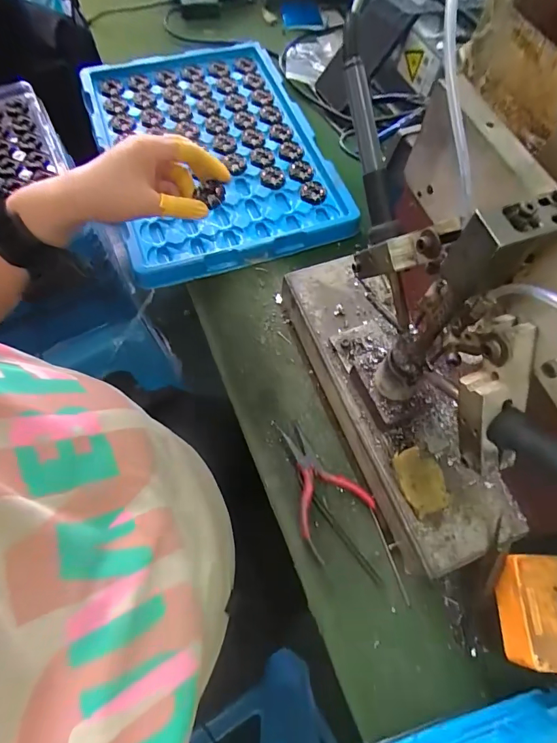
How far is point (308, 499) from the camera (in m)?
0.362
